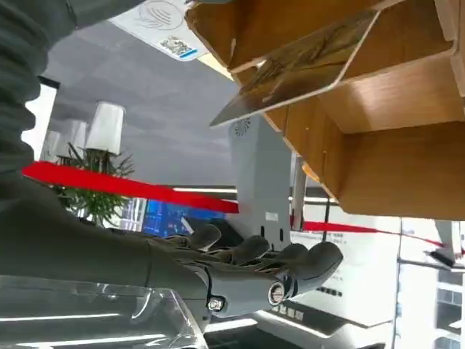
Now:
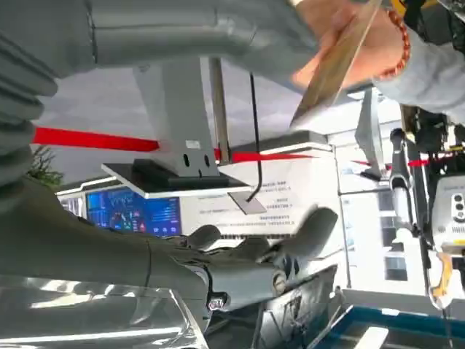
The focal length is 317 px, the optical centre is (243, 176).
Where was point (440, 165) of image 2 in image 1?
out of view
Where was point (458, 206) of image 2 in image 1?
out of view
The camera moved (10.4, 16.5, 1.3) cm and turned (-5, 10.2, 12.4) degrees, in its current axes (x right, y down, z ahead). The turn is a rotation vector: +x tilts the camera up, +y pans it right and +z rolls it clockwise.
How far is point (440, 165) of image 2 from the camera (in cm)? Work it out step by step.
Same point in image 1: out of view, so can't triangulate
Depth ≈ 172.9 cm
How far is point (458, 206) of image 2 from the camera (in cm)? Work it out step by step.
Same point in image 1: out of view, so can't triangulate
Depth ≈ 153.1 cm
